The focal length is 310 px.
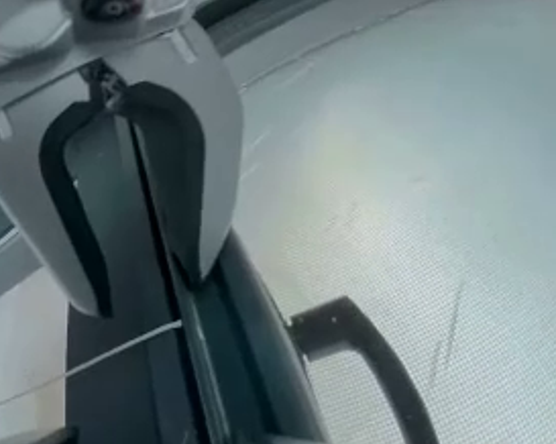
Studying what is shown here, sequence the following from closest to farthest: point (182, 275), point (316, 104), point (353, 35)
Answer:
point (182, 275) → point (316, 104) → point (353, 35)

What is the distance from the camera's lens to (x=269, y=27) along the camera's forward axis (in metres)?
0.394

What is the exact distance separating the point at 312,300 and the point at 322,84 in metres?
0.270

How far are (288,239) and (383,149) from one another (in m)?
0.121

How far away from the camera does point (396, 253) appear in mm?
217

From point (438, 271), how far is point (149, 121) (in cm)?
19.0

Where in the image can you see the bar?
(149, 442)

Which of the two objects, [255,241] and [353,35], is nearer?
[255,241]

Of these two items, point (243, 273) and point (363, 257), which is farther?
point (363, 257)

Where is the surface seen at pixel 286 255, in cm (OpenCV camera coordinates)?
(0.6, 2.5, 23.4)

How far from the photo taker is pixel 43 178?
84 mm

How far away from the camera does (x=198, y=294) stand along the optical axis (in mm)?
115

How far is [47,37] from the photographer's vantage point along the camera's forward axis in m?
0.068

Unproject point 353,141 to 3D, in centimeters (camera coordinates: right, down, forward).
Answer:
(7.0, -7.3, 29.8)

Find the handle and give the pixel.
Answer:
[394,371]

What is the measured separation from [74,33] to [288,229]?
0.197 metres

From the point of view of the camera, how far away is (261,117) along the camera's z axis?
0.358 m

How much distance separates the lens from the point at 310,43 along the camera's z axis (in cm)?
42.8

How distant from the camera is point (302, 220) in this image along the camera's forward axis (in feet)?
0.822
